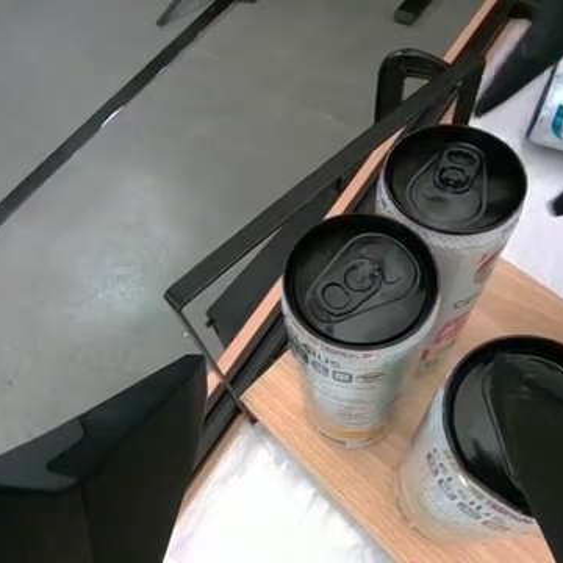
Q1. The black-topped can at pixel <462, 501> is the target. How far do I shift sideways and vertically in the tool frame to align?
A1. Move the gripper 4.1 centimetres to the right and 6.3 centimetres down.

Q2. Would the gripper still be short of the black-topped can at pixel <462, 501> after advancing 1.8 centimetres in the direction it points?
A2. Yes.

